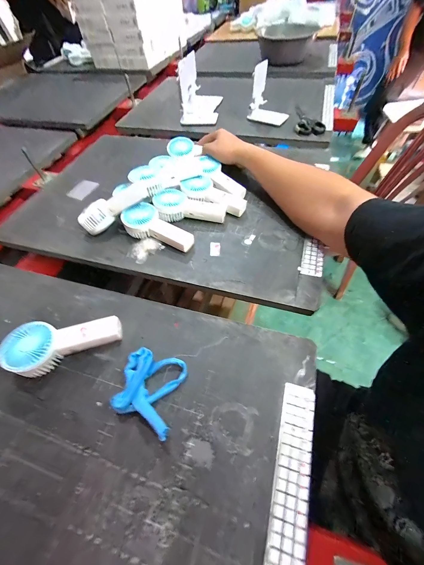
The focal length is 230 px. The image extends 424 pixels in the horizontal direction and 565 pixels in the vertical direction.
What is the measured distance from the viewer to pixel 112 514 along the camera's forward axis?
22.8cm

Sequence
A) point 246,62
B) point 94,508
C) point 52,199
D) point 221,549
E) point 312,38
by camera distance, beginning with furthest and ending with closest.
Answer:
point 246,62
point 312,38
point 52,199
point 94,508
point 221,549

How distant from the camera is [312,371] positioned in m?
0.288

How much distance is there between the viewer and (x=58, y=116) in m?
0.850

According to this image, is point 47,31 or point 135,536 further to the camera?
point 47,31

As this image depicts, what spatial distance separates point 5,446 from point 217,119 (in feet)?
2.644

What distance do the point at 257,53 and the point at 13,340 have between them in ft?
4.470

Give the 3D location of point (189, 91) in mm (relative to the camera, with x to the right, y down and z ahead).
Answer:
(-70, -605, 728)

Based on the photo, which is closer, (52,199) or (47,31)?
(52,199)

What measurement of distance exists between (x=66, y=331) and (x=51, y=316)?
0.075m

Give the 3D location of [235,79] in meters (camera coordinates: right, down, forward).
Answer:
(0.095, -0.812, 0.925)

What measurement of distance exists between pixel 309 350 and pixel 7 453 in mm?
375

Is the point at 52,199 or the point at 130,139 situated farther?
the point at 130,139

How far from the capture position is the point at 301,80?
844mm

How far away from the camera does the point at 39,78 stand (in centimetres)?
102.6

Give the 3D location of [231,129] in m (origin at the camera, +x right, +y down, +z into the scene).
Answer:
(0.055, -0.437, 0.659)

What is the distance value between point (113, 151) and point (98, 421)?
26.05 inches

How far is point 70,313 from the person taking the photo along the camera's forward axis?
0.363 meters

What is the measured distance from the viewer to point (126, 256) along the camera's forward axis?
1.355ft

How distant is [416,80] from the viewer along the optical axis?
1550mm

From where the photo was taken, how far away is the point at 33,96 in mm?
917

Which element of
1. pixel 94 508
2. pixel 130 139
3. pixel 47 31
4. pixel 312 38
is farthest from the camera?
pixel 47 31

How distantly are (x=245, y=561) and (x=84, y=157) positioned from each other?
806 mm
